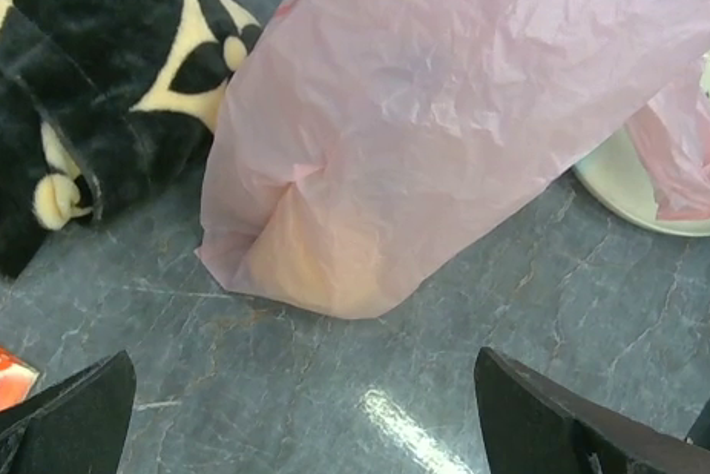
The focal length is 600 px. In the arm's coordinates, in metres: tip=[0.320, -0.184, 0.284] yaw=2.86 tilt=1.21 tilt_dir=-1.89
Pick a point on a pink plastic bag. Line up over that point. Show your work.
Pink plastic bag: at (445, 63)
Where the gripper would land: (271, 447)
Error right in the picture: about 0.069 m
Error up in the picture: about 0.152 m
Picture right, in the arm's axes = (cos(yaw), sin(yaw)) = (cos(2.86), sin(2.86)) = (-0.961, 0.278)
Picture up, in the arm's axes = (-sin(yaw), cos(yaw)) = (-0.278, -0.961)
Move = error right * picture right + error up * picture up = 0.069 * (-0.961, 0.278) + 0.152 * (-0.278, -0.961) = (-0.109, -0.127) m
New position = tip + move = (0.320, -0.184) + (-0.109, -0.127) = (0.211, -0.311) m
Length of the move = sqrt((-0.109)^2 + (-0.127)^2) = 0.167 m
Lined up to begin with (within 0.02 m)? 0.167 >= 0.02, so no
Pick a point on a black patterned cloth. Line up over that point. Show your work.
Black patterned cloth: at (43, 63)
Where the gripper would land: (271, 447)
Error right in the picture: about -0.155 m
Error up in the picture: about 0.233 m
Picture right, in the arm's axes = (cos(yaw), sin(yaw)) = (cos(2.86), sin(2.86)) = (-0.961, 0.278)
Picture up, in the arm's axes = (-sin(yaw), cos(yaw)) = (-0.278, -0.961)
Move = error right * picture right + error up * picture up = -0.155 * (-0.961, 0.278) + 0.233 * (-0.278, -0.961) = (0.084, -0.267) m
New position = tip + move = (0.320, -0.184) + (0.084, -0.267) = (0.404, -0.451) m
Length of the move = sqrt(0.084^2 + (-0.267)^2) = 0.280 m
Lined up to begin with (within 0.02 m)? 0.280 >= 0.02, so no
